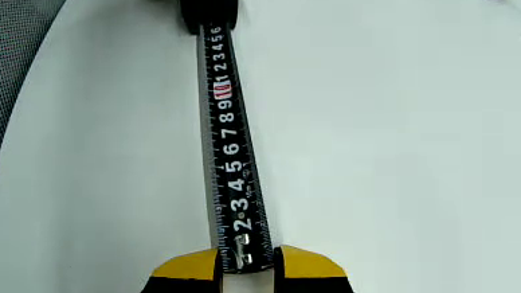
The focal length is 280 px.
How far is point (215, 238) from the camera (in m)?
0.13
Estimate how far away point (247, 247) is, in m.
0.12
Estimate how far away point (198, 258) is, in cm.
9.2
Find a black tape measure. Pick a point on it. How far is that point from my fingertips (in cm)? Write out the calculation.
Where the fingertips would meet: pixel (257, 238), depth ≈ 12.5 cm
Black tape measure: pixel (235, 184), depth ≈ 13.5 cm
Ahead = object depth - fingertip depth = 13.5 - 12.5 = 1.0 cm
Right of the fingertips ≈ -1.1 cm
Down from the fingertips ≈ -2.5 cm
Straight-line distance = √(ahead² + right² + down²) = √(1.0² + (-1.1)² + (-2.5)²) = 2.9 cm
